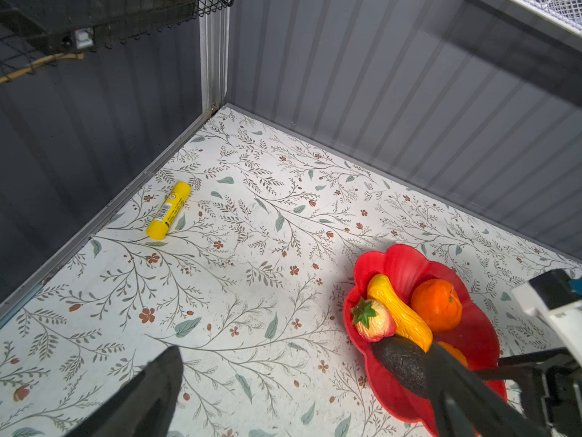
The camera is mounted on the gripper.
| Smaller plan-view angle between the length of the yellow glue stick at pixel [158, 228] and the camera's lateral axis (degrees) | 78 |
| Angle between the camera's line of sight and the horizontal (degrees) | 50 |
